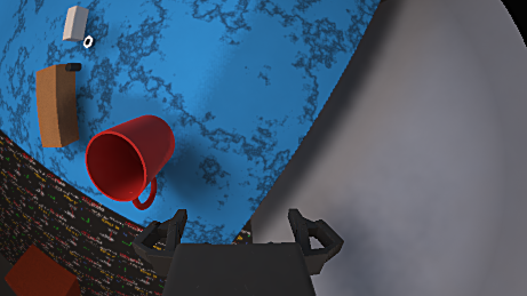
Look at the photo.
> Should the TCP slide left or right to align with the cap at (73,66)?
left
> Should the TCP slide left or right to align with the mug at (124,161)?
left
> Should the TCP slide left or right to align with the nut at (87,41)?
left
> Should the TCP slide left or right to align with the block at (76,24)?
left
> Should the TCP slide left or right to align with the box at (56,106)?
left
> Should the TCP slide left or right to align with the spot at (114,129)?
left
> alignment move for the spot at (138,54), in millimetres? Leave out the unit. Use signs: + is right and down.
(-150, -160)
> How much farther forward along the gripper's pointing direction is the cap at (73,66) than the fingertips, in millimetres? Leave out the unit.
144
